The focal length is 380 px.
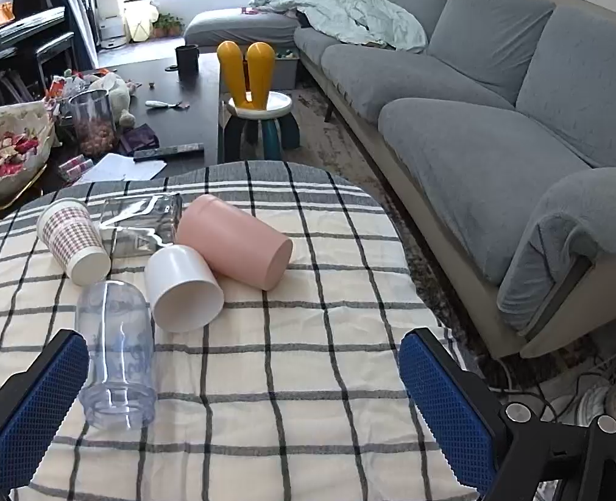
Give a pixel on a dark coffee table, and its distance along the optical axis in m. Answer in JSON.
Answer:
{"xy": [176, 91], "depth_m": 1.106}

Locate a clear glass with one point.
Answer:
(140, 224)

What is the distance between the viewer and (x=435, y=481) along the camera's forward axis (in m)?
0.25

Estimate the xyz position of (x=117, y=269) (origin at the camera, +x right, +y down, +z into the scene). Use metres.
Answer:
(-0.219, 0.025, 0.396)

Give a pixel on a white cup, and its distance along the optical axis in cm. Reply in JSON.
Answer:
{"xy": [183, 287], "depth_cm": 31.2}

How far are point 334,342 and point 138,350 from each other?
17.9 cm

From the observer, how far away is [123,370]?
0.822 feet

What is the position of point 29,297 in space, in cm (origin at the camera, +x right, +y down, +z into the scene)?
(-31.8, 6.1, 34.6)

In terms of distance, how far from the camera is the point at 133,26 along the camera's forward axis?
3624 millimetres

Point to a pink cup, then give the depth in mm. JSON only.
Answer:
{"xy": [234, 247], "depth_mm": 361}

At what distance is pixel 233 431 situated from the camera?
278 millimetres

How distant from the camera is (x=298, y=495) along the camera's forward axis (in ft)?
0.80

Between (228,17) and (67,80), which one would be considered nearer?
(67,80)

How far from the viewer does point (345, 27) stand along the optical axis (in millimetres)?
1765

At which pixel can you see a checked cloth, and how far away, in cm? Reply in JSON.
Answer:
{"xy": [298, 384], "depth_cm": 31.7}

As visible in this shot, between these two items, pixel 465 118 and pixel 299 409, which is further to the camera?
pixel 465 118

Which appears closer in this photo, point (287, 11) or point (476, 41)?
point (476, 41)

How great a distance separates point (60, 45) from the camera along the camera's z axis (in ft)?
7.03

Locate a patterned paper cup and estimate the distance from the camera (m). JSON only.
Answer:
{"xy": [72, 238], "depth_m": 0.348}

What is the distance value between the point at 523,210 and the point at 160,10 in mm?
4714

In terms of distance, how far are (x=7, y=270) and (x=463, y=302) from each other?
2.906ft

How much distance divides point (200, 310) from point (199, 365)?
0.05 metres

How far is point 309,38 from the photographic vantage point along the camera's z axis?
1.85m
